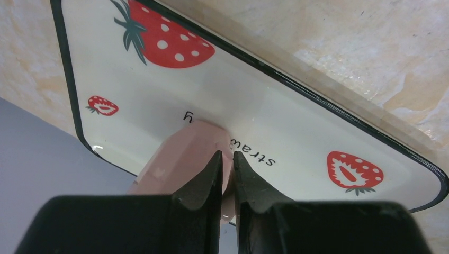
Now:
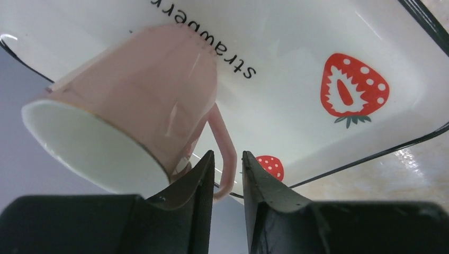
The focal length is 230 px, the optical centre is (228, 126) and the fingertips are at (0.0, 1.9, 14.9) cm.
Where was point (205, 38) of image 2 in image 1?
[233, 143]
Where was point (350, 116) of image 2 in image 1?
[357, 188]
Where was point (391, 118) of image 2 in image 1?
[391, 189]
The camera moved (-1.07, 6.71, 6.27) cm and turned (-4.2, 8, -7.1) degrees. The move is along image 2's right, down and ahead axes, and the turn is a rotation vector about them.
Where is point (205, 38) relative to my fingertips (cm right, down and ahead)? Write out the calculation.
In image 1: (233, 143)
Lens distortion: small
With the camera's turn undone = (233, 143) rotated by (4.2, -8, 7.1) degrees = (200, 125)
Shift in y = 125 - 38 = 87 px
Pixels from centre = 125 - 126 = -1 px
Depth = (focal length * move down - pixels from centre * move ahead) / shift = (230 * 6.71 - (-1) * 6.27) / 87 = (1543.3 - (-6.27)) / 87 = 1549.57 / 87 = 17.8 cm
Right of the camera = (x - centre x) * depth / focal length = (205 - 228) * 17.8 / 230 = -1.8 cm
Down from the camera = (y - centre y) * depth / focal length = (38 - 126) * 17.8 / 230 = -6.8 cm
Offset = (right, down, depth) - fingertips = (-1.8, -6.8, 17.8) - (0.0, 1.9, 14.9) = (-1.8, -8.7, 2.9) cm
If I closed now, would that point be between the fingertips? no
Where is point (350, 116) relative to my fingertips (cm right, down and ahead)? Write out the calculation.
In image 1: (357, 188)
Lens distortion: small
With the camera's turn undone = (357, 188) rotated by (4.2, -8, 7.1) degrees = (309, 179)
Shift in y = 179 - 116 = 63 px
Pixels from centre = 179 - 126 = 53 px
Depth = (focal length * move down - pixels from centre * move ahead) / shift = (230 * 6.71 - 53 * 6.27) / 63 = (1543.3 - 332.31) / 63 = 1210.99 / 63 = 19.2 cm
Right of the camera = (x - centre x) * depth / focal length = (350 - 228) * 19.2 / 230 = 10.2 cm
Down from the camera = (y - centre y) * depth / focal length = (116 - 126) * 19.2 / 230 = -0.8 cm
Offset = (right, down, depth) - fingertips = (10.2, -0.8, 19.2) - (0.0, 1.9, 14.9) = (10.2, -2.7, 4.3) cm
If I closed now, would that point be between the fingertips? no
